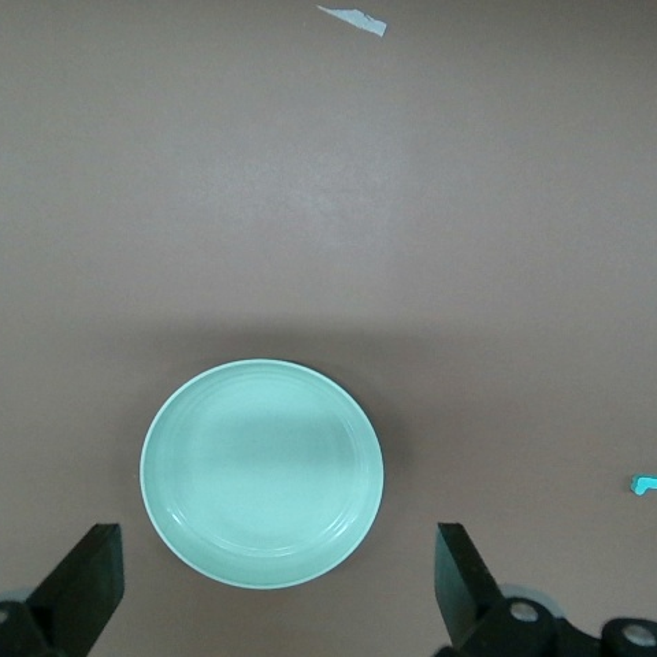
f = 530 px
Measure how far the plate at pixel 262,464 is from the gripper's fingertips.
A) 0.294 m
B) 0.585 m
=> A
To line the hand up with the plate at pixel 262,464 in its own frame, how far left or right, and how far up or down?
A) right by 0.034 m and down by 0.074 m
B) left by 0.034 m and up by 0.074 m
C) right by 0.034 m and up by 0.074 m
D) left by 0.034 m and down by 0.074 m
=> D
